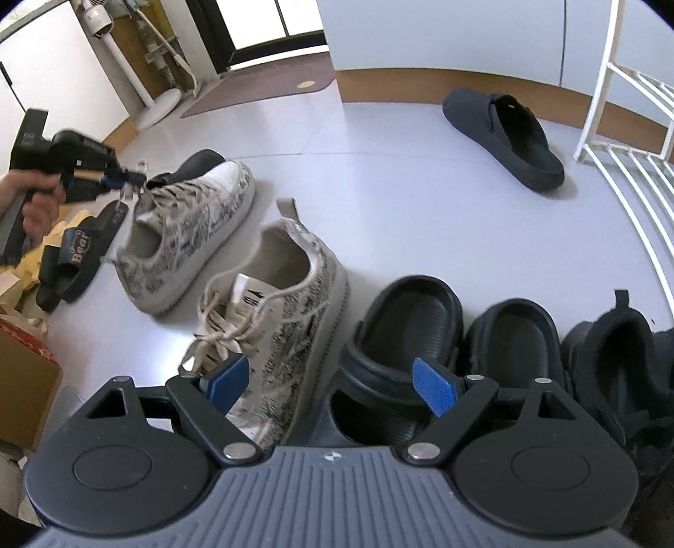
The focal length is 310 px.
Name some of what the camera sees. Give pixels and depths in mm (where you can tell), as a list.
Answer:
- clog (202, 162)
- white wire rack (595, 103)
- dark slipper (505, 135): 371 mm
- black trainer (614, 358)
- cardboard box (20, 379)
- matching sneaker (286, 303): 247 mm

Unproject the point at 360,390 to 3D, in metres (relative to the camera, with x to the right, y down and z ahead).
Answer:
(0.019, 0.074, 0.209)

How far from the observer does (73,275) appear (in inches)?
17.90

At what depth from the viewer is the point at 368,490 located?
4.6 centimetres

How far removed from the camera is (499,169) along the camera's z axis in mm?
388

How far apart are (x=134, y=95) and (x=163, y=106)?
6.37 inches

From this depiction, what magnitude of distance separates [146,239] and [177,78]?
1.14 m

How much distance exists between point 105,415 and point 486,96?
56.3 centimetres

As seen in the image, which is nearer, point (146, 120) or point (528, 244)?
point (528, 244)

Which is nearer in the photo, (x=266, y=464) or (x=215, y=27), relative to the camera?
(x=266, y=464)

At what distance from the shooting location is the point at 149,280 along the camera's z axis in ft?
1.10

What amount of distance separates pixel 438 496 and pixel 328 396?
0.615 ft

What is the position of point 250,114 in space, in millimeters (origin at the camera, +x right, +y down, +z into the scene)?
(-215, -438, 701)

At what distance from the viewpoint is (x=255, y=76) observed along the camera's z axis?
0.91 m

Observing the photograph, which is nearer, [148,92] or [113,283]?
[113,283]

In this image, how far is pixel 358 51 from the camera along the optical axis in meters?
0.47

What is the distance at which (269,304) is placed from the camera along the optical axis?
0.790 ft

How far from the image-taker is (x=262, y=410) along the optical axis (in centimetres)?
24.2
